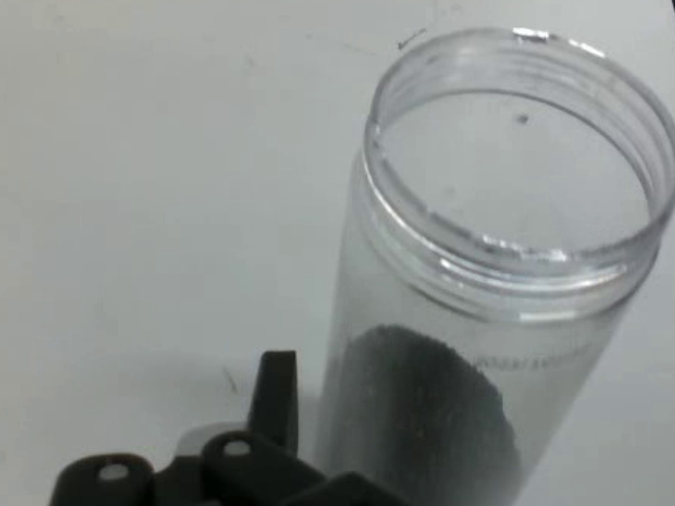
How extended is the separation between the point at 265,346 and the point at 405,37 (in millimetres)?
190

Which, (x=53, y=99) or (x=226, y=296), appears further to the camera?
(x=53, y=99)

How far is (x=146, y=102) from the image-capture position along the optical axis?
0.424m

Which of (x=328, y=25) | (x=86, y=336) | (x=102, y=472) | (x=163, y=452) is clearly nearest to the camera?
(x=102, y=472)

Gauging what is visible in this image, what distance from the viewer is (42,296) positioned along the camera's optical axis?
1.174 feet

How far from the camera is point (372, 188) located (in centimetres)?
17.0

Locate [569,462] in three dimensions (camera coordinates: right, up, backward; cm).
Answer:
(8.2, -7.4, -32.8)

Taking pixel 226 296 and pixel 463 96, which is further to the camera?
pixel 226 296

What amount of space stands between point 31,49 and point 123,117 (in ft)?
0.205

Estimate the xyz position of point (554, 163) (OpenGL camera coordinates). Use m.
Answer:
(0.043, 0.018, -0.185)

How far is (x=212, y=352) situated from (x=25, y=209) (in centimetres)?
10.4

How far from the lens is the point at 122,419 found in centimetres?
32.8

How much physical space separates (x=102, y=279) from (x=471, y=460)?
7.76 inches

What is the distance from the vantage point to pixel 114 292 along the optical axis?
0.361m

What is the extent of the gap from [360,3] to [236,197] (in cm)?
14.3

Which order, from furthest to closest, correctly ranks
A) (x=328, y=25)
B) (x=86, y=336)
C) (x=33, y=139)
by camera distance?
(x=328, y=25)
(x=33, y=139)
(x=86, y=336)

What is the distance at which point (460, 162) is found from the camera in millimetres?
183

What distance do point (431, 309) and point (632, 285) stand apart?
40mm

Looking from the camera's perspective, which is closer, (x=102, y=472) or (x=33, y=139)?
(x=102, y=472)

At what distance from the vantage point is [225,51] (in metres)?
0.447

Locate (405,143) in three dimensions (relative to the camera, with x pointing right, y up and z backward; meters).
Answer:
(0.013, 0.021, -0.179)

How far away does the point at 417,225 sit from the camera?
0.539 feet

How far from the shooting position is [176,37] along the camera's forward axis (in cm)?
45.1
